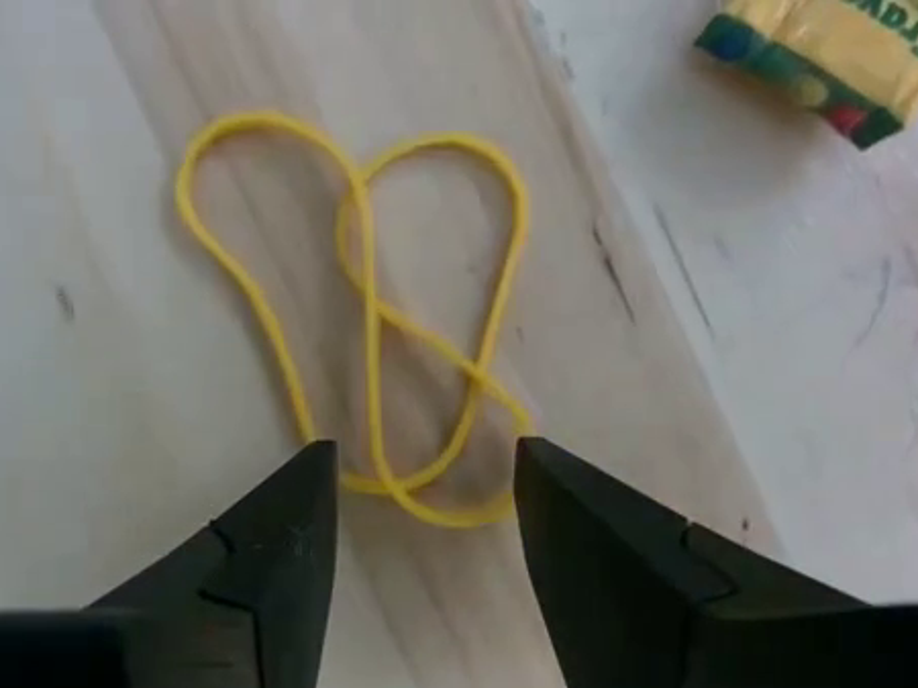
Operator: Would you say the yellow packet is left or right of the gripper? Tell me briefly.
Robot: Right, as far as I can tell.
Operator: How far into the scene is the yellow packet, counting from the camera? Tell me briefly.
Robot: Maybe 104 mm.
